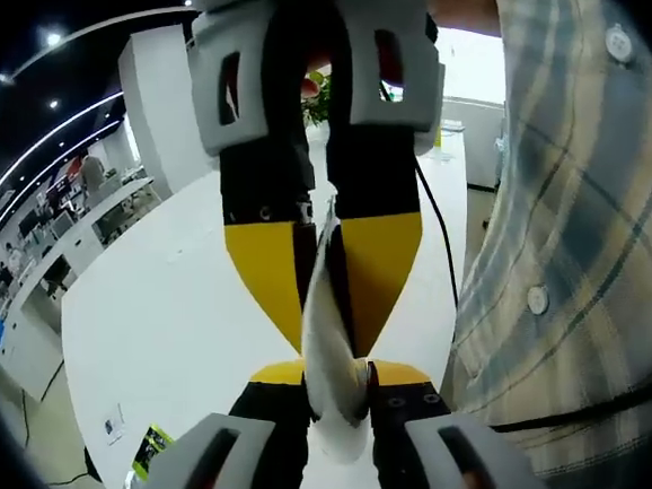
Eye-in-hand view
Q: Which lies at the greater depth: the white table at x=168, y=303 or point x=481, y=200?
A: point x=481, y=200
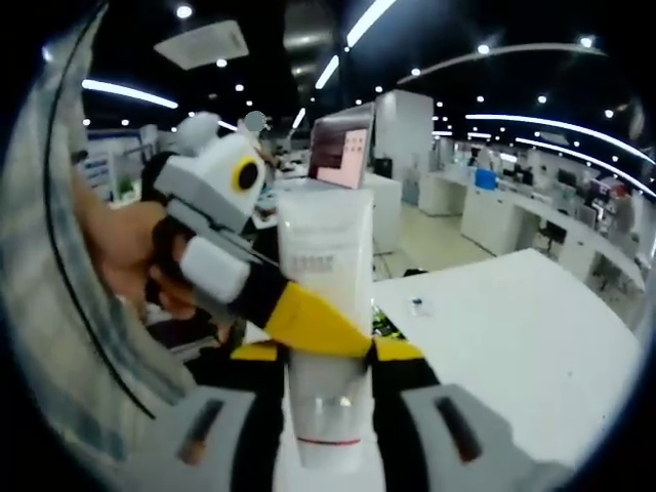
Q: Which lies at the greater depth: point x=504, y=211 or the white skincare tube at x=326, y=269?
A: point x=504, y=211
